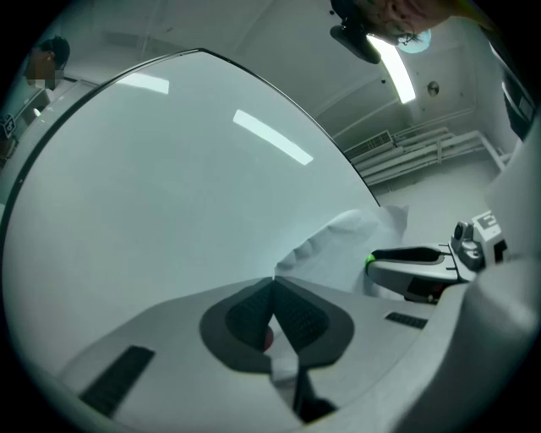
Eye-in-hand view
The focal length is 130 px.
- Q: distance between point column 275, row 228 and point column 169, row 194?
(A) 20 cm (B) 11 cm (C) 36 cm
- (B)
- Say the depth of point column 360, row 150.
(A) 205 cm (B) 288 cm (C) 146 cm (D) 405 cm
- (C)
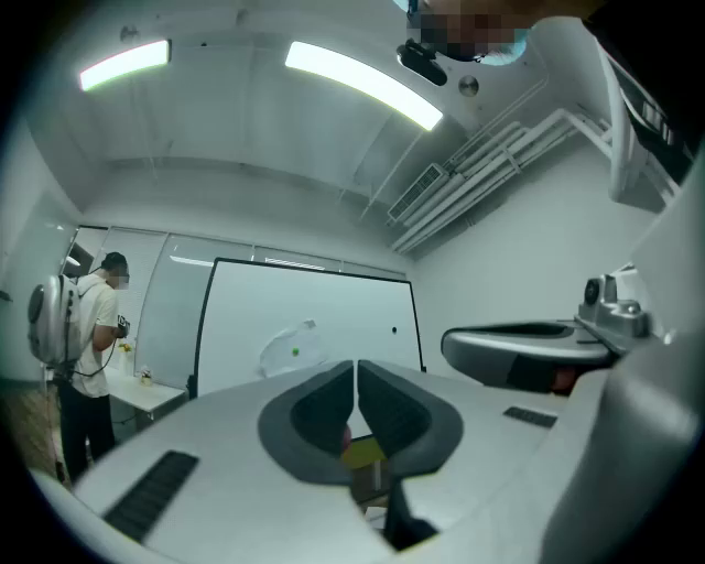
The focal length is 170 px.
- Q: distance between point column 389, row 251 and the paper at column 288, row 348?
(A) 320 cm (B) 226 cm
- (B)
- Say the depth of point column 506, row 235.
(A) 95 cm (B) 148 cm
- (B)
